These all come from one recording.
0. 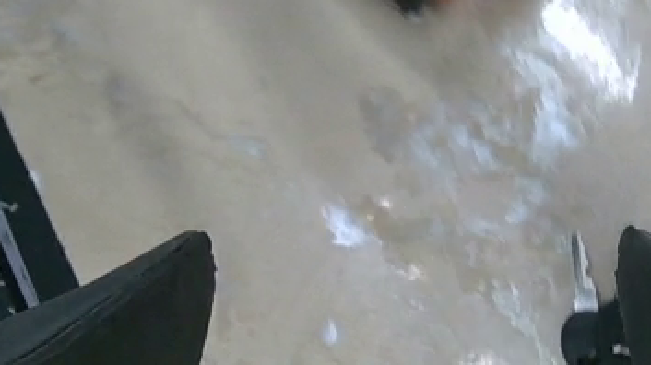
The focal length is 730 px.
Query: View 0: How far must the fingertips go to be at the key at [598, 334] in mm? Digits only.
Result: 147
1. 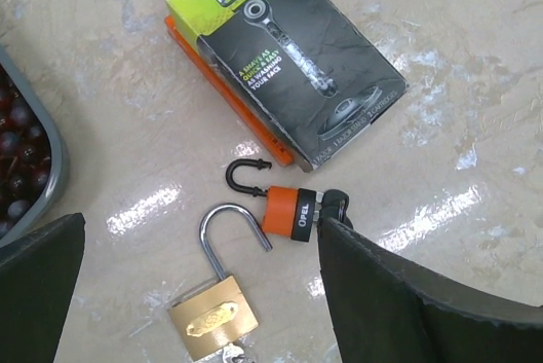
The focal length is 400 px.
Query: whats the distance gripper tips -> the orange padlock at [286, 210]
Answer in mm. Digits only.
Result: 210
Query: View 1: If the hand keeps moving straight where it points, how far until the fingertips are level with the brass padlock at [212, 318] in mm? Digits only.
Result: 47
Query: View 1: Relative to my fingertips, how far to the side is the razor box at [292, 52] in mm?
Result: 64 to the right
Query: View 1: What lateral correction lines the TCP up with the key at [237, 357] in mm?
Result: 23 to the right
